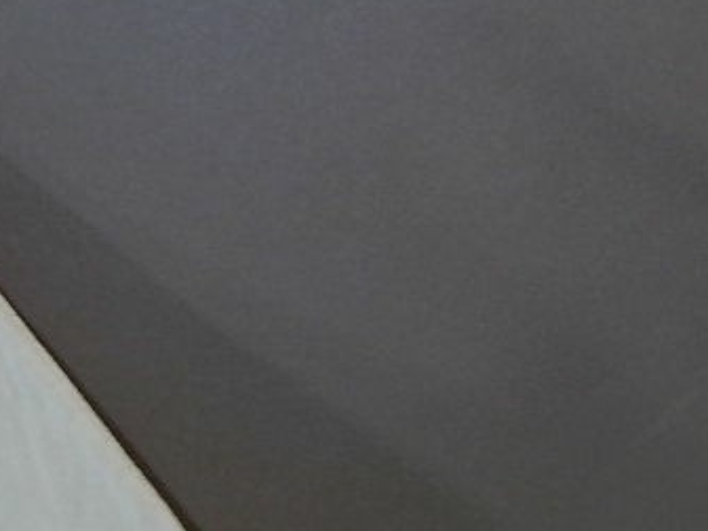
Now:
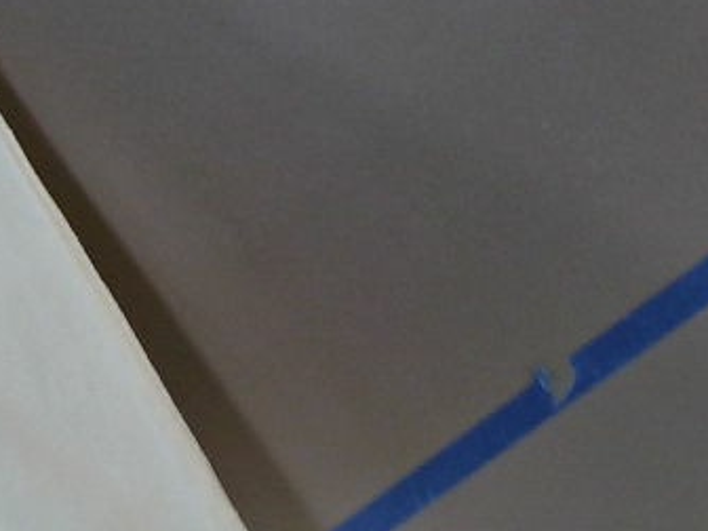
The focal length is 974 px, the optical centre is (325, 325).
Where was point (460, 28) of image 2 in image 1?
[644, 356]
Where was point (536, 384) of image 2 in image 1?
out of view
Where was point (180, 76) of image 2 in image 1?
[271, 421]
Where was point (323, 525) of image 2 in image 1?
out of view
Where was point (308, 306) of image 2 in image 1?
out of view
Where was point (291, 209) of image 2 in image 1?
out of view
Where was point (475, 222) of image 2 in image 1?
out of view
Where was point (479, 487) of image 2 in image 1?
out of view
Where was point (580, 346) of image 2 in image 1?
out of view
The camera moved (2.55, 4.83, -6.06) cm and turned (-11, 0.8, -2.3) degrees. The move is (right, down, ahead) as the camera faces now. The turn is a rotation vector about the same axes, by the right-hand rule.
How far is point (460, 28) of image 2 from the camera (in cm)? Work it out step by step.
Match in image 1: (644, 356)
Lens distortion: small
Without the rotation = (644, 356) rotated by (11, -0.8, 2.3) degrees = (635, 181)
Parallax in x = 635 − 460 = 175 px
Pixels from centre = 635 − 325 = 310 px
Depth = (focal length × move right − pixels from centre × move ahead) ÷ parallax = (974 × 2.55 − 310 × (-6.06)) ÷ 175 = (2483.7 − (-1878.6)) ÷ 175 = 4362.3 ÷ 175 = 24.9 cm
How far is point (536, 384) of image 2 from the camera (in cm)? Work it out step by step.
Match in image 1: out of view, so can't triangulate
Depth by eye ≈ 25.2 cm
